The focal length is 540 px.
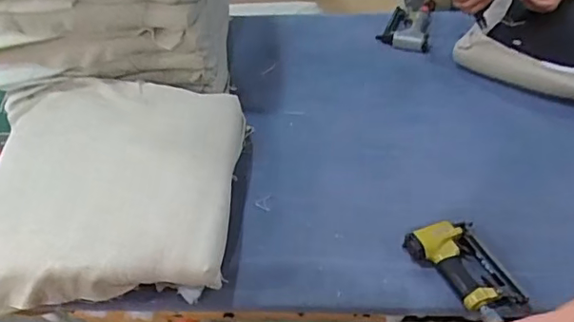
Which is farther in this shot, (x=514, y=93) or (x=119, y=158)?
(x=514, y=93)

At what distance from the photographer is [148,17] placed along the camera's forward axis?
3.947ft

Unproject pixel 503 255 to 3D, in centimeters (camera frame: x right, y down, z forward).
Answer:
(40.8, 18.0, 104.2)

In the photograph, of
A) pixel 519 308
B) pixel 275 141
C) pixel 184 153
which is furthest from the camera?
pixel 275 141

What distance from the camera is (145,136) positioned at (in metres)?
1.09

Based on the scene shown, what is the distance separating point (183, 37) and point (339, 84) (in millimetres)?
438

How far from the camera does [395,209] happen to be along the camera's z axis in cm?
116.0

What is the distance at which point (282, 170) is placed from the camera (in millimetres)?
1236

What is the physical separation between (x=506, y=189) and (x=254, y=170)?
0.55 meters

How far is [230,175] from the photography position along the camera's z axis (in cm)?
113.3

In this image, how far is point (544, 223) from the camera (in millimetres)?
1127

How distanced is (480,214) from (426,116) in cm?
30.0

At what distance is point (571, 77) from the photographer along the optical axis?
135.2 centimetres

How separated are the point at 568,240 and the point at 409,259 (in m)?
0.32

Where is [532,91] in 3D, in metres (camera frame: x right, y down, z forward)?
(0.619, -0.176, 1.389)

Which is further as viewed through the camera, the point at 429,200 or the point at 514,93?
the point at 514,93

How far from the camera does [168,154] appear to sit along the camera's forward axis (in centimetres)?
107.4

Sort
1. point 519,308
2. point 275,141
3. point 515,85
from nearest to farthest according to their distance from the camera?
point 519,308 → point 275,141 → point 515,85

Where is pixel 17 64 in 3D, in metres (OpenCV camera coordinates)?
(-0.642, -0.231, 1.244)

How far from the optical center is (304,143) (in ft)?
4.24

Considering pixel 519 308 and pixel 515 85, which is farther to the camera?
pixel 515 85

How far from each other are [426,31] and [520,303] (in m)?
0.90

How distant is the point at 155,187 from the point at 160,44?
16.41 inches
